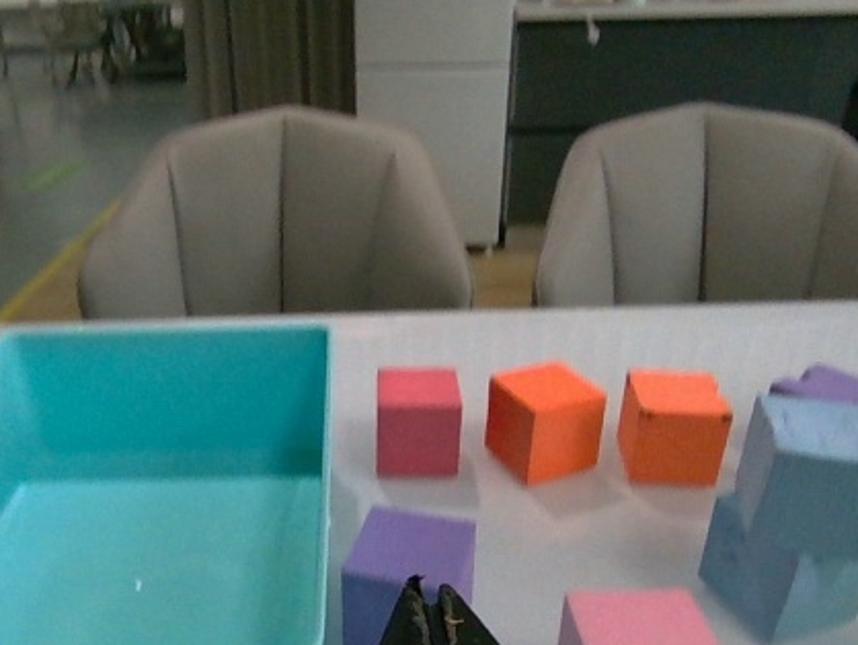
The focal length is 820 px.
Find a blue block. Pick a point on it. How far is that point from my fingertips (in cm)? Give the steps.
Where the fingertips would meet: pixel (403, 582), depth ≈ 10.2 cm
Blue block: pixel (817, 479), depth ≈ 38.9 cm
Ahead = object depth - fingertip depth = 38.9 - 10.2 = 28.7 cm
Right of the fingertips ≈ 22.4 cm
Down from the fingertips ≈ 1.2 cm
Distance = √(ahead² + right² + down²) = √(28.7² + 22.4² + 1.2²) = 36.4 cm
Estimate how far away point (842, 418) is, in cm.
41.3
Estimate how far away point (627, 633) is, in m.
0.360
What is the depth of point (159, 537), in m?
0.533
